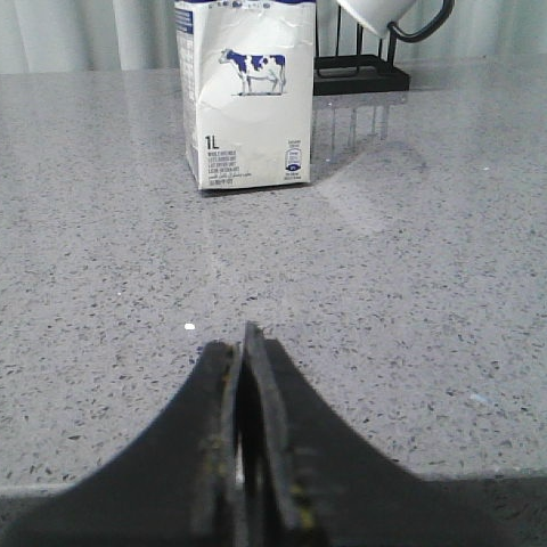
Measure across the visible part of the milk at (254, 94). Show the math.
Actual span ≈ 8.0 cm
Endpoints: (182, 94), (311, 94)
Apparent span = 311 − 182 = 129 px
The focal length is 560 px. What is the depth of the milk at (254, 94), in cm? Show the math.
Distance from the camera = focal length × actual span / apparent span = 560 × 8.0 / 129 = 34.7 cm
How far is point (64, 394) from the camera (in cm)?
20.5
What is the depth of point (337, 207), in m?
0.34
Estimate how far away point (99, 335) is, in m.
0.23
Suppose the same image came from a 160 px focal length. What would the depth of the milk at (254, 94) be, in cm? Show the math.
Distance from the camera = focal length × actual span / apparent span = 160 × 8.0 / 129 = 9.9 cm
